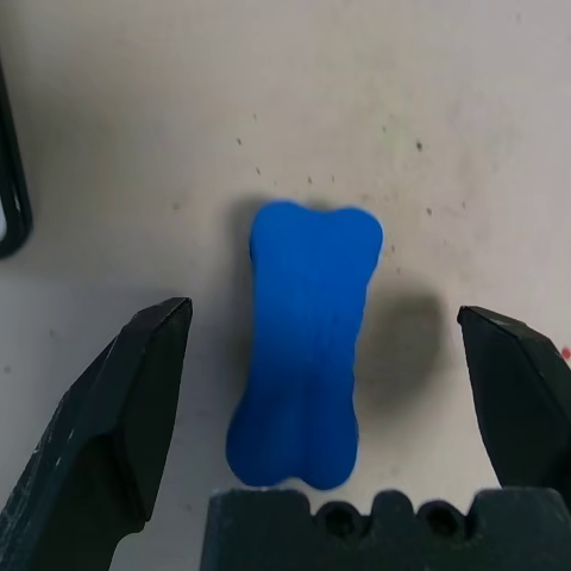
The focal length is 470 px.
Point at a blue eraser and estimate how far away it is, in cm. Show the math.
Location: (293, 428)
Opposite edges: (289, 478), (319, 210)
Apparent size = √((319 - 289)² + (478 - 210)²) = 270 px
True size ≈ 7.4 cm
Distance = focal length · true size / apparent size = 470 · 7.4 / 270 = 12.9 cm
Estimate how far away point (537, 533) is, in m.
0.060
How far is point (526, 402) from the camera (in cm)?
9.2
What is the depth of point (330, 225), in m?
0.122
